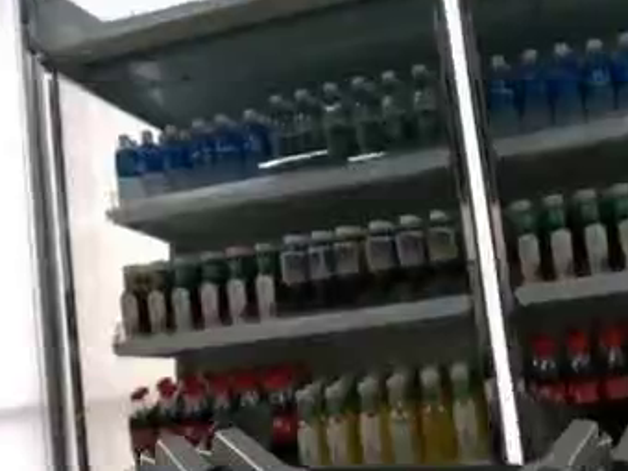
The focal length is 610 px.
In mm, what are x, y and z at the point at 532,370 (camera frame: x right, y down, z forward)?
(471, 289, 1257)

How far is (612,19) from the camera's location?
155.9 centimetres

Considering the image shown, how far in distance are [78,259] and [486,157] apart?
1697 mm

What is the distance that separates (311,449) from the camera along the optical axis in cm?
138.0

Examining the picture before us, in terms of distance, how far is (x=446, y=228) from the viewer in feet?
4.62

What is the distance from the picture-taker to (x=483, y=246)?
1202 mm

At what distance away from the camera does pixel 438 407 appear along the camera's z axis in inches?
51.70

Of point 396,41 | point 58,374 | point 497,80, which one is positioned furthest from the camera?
point 58,374

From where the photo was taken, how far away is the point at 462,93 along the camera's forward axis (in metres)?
1.26

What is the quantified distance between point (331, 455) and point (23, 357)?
1545 mm

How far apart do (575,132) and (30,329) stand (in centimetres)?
206.4

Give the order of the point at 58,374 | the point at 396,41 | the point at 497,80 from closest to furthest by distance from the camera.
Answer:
the point at 497,80
the point at 396,41
the point at 58,374

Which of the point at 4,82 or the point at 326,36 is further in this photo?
the point at 4,82

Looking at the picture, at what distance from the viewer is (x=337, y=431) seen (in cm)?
136.9

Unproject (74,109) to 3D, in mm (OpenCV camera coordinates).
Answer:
(-899, -469, 2479)

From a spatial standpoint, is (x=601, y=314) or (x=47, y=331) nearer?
(x=601, y=314)

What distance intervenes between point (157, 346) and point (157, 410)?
6.26 inches

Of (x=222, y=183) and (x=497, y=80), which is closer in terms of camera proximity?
(x=497, y=80)

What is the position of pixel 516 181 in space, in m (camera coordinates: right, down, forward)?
(0.508, -0.134, 1.503)

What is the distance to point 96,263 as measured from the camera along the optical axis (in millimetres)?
2363

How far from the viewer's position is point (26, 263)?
8.055 ft

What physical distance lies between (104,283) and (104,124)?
1.952ft

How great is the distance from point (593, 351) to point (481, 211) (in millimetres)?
402
